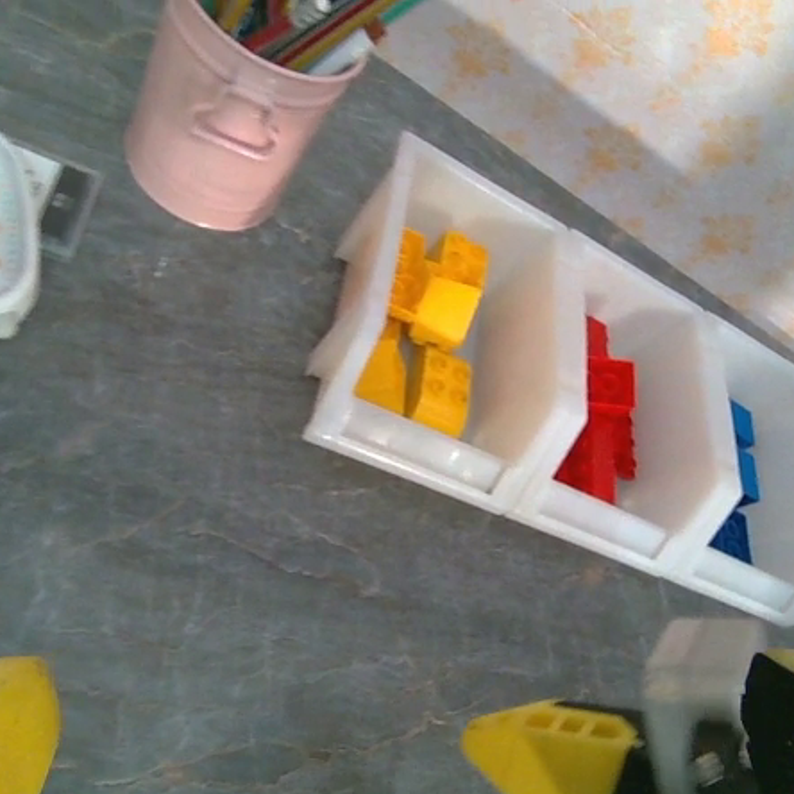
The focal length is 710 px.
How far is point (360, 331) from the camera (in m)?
0.322
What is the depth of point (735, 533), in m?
0.484
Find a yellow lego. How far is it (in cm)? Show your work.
Location: (440, 374)
Edge pixels: (408, 385), (469, 396)
Apparent size = sqrt((469 - 408)**2 + (396 - 385)**2) = 62 px
Real size ~ 3.6 cm
Distance = focal length * real size / apparent size = 710 * 3.6 / 62 = 41.2 cm
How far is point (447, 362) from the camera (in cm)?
41.3
